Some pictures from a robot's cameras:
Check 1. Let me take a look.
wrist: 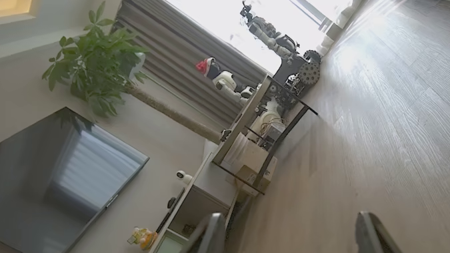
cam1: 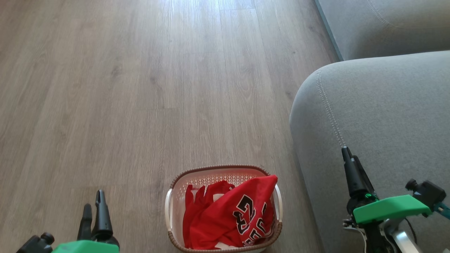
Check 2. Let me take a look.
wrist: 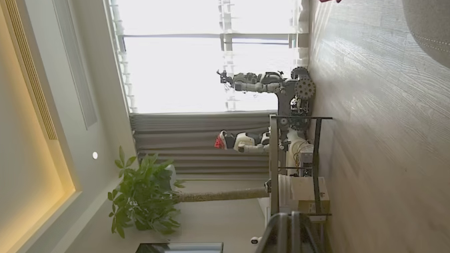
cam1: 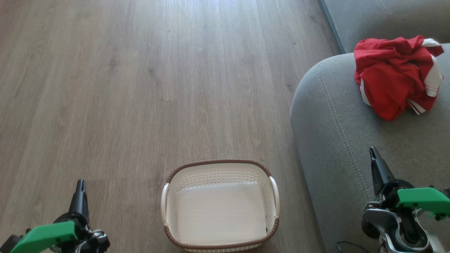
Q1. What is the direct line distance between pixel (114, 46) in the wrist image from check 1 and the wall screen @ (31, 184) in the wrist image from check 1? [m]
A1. ~1.84 m

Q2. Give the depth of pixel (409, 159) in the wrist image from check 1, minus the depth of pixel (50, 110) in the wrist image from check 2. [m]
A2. -2.60 m

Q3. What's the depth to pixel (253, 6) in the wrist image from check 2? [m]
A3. ~3.81 m

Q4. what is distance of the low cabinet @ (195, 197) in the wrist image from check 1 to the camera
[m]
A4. ~2.47 m

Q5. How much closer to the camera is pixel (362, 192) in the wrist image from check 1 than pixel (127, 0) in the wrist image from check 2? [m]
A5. 2.93 m

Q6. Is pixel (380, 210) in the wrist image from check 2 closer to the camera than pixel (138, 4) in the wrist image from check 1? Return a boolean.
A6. true

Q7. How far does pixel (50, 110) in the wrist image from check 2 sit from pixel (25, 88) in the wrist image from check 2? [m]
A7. ~0.28 m

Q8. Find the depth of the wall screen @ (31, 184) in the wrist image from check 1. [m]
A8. ~2.39 m

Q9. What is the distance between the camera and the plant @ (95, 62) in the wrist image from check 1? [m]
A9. ~3.74 m

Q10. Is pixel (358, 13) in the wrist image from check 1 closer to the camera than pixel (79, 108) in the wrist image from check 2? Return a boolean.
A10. true

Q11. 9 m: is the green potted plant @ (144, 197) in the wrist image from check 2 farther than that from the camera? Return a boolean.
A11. false

